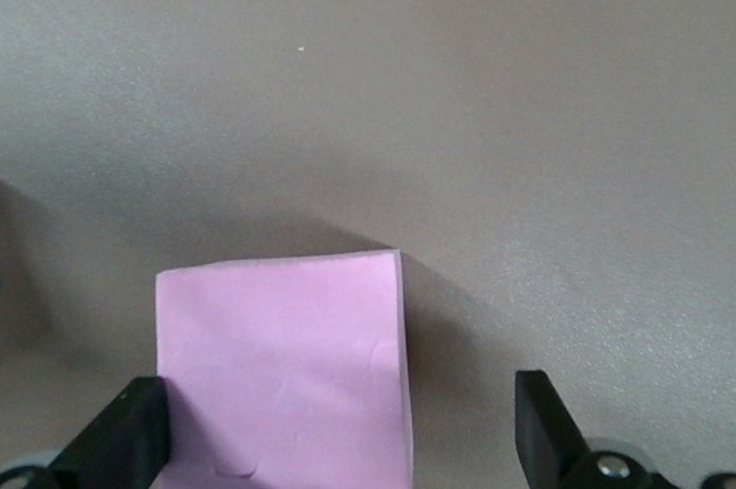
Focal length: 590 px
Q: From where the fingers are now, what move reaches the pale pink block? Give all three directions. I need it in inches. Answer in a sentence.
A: It needs 0.5 inches to the left, 0.8 inches up and 1.0 inches back.
